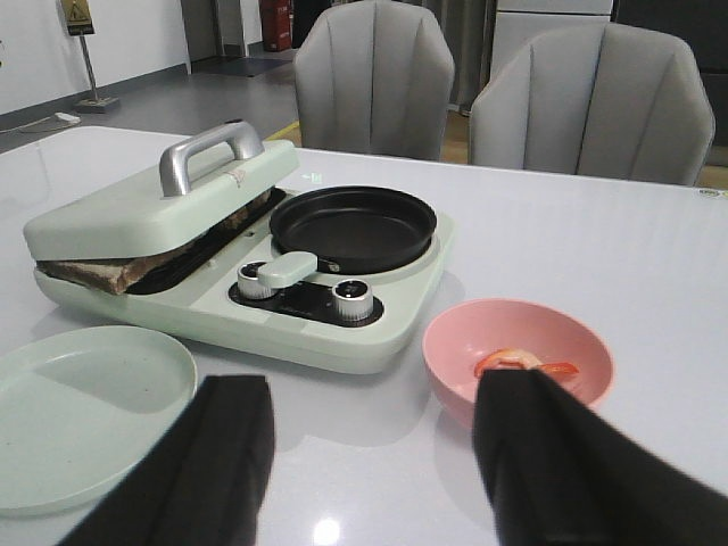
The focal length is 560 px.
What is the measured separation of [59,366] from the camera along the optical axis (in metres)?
0.471

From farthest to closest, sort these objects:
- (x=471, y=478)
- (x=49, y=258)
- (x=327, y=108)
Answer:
1. (x=327, y=108)
2. (x=49, y=258)
3. (x=471, y=478)

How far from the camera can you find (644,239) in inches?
26.81

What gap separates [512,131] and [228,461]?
1281 mm

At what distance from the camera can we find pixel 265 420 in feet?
0.331

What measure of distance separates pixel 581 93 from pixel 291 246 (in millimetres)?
996

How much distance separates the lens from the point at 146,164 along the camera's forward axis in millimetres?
928

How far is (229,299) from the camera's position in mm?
459

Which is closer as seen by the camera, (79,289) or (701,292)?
(79,289)

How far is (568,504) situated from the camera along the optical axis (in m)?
0.076

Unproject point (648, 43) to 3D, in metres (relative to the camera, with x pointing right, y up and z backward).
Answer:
(0.600, 0.450, -1.177)

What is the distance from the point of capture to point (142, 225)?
1.429ft

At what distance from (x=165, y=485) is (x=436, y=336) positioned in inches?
14.10

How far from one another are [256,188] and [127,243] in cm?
14.1

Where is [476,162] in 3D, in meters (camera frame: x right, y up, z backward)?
(0.260, 0.221, -1.268)

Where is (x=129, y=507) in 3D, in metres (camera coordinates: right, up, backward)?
(-0.029, -0.031, -0.071)

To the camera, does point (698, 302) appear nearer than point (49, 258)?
No

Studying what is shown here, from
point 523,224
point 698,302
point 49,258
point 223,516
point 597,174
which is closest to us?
point 223,516

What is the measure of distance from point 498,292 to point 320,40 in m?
1.360

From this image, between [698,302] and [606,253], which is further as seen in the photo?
[606,253]

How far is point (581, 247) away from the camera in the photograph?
0.664 metres

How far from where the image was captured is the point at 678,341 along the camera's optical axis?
1.668 ft

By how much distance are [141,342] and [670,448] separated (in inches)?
16.58
